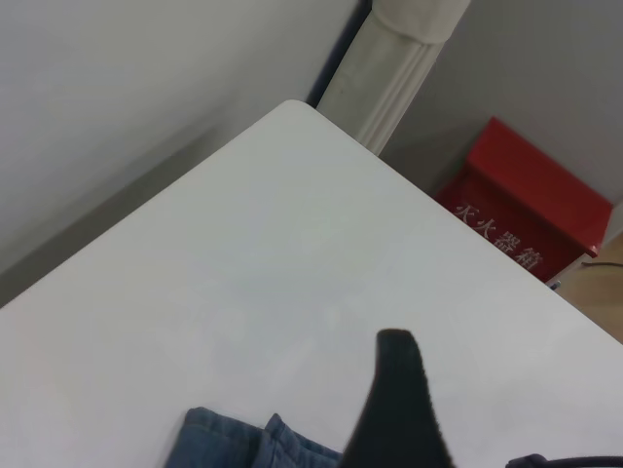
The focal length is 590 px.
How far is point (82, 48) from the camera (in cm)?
48.6
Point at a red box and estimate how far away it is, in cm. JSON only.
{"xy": [511, 194], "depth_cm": 142.0}
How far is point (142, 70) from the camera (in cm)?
58.4
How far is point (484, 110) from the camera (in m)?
1.531
